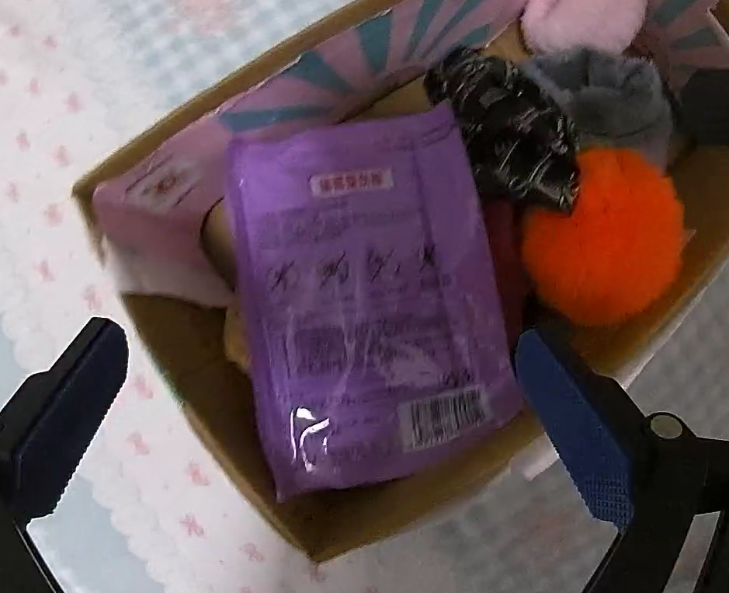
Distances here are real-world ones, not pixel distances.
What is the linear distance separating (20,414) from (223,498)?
0.211 metres

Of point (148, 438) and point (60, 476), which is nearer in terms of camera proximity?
point (60, 476)

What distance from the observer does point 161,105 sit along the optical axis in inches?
10.12

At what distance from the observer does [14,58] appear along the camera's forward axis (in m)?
0.252

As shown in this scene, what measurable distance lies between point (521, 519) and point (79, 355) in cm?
25.6

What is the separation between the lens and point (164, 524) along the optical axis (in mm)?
252

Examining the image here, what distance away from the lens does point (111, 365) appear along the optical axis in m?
0.097

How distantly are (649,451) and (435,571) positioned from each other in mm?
225

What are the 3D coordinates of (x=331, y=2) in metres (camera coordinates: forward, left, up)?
(0.261, 0.018, 0.186)

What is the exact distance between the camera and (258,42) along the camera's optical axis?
25.9 centimetres

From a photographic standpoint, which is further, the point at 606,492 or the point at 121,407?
the point at 121,407

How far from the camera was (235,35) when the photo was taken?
259mm

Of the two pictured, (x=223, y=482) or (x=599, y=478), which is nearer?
(x=599, y=478)

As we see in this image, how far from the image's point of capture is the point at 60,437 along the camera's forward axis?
7.4 cm

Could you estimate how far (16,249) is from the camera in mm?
252

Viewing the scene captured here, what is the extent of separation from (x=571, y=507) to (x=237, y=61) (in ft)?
1.127

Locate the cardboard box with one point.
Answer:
[709, 218]

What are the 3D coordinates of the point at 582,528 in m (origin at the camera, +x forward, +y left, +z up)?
(0.251, -0.137, -0.151)

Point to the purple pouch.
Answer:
(371, 291)
